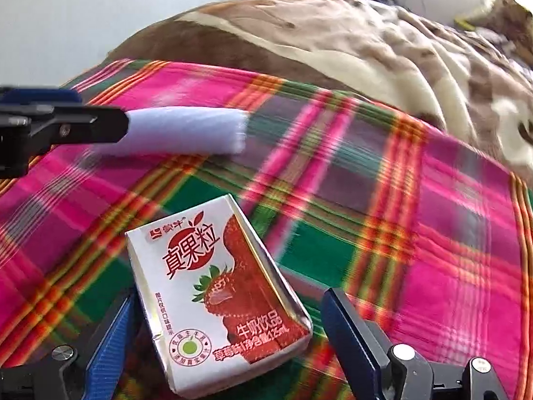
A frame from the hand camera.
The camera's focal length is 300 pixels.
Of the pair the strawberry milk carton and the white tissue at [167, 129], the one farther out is the white tissue.
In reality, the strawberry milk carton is 5.4 cm wide.
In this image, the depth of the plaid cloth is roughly 17.7 cm.
